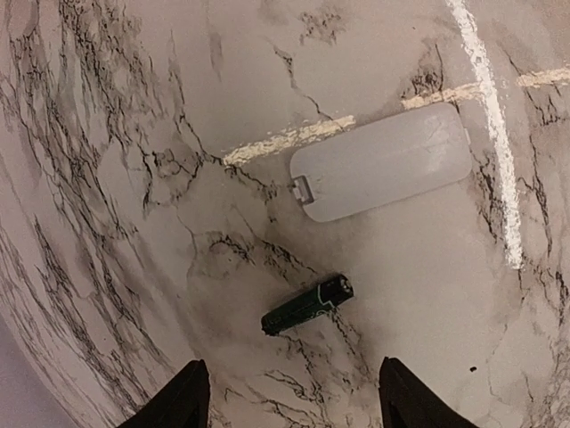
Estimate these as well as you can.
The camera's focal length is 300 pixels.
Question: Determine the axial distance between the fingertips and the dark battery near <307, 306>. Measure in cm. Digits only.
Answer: 2.8

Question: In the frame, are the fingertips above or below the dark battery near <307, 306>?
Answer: Below.

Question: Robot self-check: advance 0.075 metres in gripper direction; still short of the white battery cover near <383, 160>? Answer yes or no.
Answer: No.

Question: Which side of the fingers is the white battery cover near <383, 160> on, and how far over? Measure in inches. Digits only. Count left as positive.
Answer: -1.2

